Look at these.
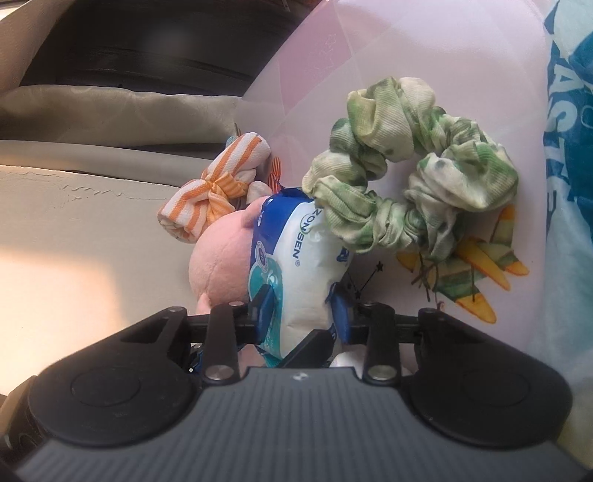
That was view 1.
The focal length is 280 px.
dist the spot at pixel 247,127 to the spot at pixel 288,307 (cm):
26.3
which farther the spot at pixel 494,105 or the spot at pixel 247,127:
spot at pixel 247,127
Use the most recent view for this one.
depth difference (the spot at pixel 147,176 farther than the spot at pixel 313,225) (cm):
18.3
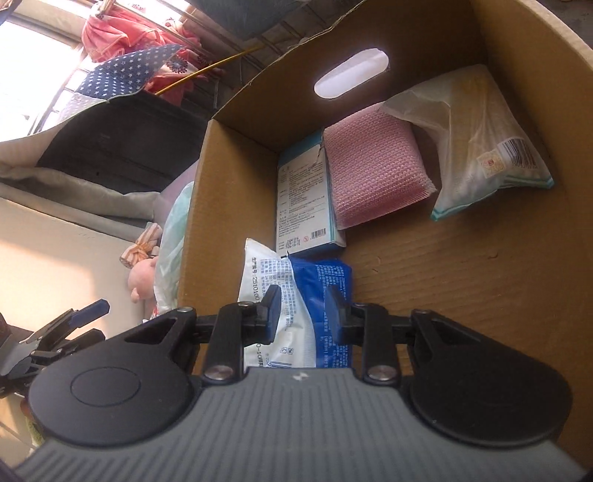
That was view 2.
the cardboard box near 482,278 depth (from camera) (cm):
15.7
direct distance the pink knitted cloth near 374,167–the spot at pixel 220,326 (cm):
16.8
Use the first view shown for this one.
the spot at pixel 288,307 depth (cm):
11.3
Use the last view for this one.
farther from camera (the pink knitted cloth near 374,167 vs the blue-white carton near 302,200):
blue-white carton
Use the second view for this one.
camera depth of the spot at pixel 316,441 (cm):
3.8
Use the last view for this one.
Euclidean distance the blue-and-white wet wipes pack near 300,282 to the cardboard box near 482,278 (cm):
13.3
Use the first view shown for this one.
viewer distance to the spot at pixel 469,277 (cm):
9.5
